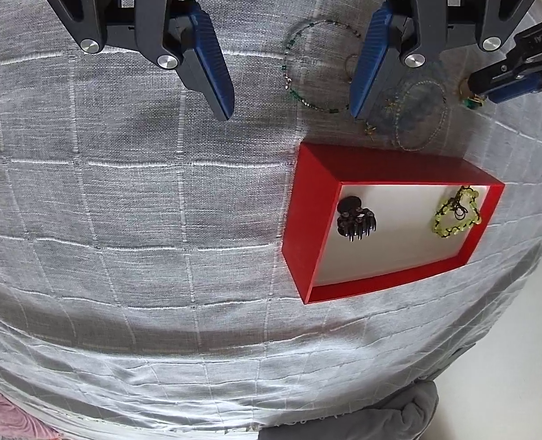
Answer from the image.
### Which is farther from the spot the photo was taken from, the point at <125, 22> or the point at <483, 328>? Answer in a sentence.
Comparing the point at <125, 22> with the point at <483, 328>, the object at greater depth is the point at <483, 328>.

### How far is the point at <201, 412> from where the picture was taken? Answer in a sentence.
From where the picture was taken, the point at <201, 412> is about 17.7 inches away.

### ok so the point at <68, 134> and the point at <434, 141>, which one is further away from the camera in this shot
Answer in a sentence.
Of the point at <68, 134> and the point at <434, 141>, the camera is farther from the point at <434, 141>.

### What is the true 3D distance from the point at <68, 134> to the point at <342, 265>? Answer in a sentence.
The direct distance between the point at <68, 134> and the point at <342, 265> works out to 8.1 inches.

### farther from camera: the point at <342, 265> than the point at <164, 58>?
Yes.

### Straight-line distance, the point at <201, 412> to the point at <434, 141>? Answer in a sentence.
The Euclidean distance from the point at <201, 412> to the point at <434, 141> measures 23.6 inches.

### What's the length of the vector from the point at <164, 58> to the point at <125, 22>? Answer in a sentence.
The Euclidean distance from the point at <164, 58> to the point at <125, 22> measures 0.7 inches.

